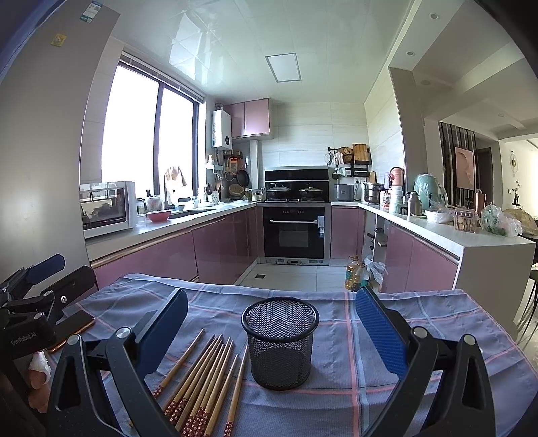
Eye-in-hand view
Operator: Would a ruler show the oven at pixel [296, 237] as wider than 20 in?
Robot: yes
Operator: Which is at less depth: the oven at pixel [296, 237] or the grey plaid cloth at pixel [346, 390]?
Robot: the grey plaid cloth
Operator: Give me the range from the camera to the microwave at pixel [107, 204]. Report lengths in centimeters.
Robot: about 72.6 cm
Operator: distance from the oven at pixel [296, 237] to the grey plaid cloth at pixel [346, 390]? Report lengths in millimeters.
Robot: about 2293 mm
